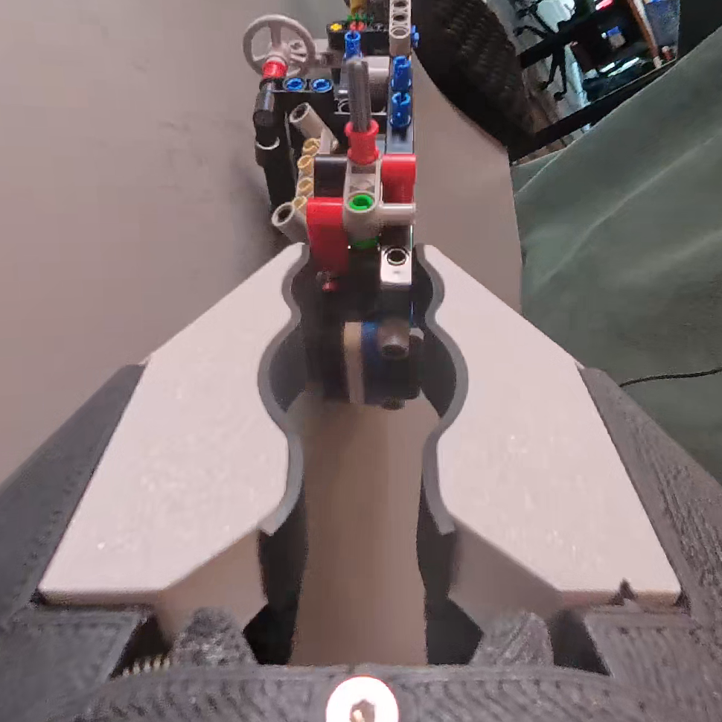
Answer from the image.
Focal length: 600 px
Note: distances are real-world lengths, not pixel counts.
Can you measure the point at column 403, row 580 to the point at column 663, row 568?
16.6 centimetres
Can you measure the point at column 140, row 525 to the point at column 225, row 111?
17.9 centimetres
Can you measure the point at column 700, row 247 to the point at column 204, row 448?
31.2 centimetres
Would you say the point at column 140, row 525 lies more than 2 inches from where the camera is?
Yes
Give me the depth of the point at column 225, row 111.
21.1 centimetres
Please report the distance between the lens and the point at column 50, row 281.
14.5 centimetres
